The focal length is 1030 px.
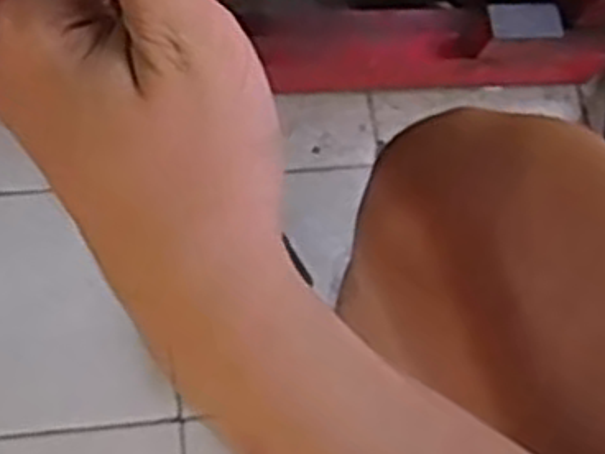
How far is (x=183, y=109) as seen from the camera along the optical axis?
235 mm

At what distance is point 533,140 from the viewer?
1.189 ft

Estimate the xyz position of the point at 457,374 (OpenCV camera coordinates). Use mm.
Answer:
(48, 46, 344)

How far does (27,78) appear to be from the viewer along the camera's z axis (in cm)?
24.3

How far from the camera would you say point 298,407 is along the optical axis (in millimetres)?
245

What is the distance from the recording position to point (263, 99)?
0.802 ft

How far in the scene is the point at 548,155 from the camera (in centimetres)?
35.9

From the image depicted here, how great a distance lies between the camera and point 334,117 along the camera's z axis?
0.924m

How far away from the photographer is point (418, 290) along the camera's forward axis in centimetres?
35.5

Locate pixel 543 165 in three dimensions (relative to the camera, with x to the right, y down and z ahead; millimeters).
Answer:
(80, -22, 356)

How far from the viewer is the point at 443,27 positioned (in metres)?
0.873
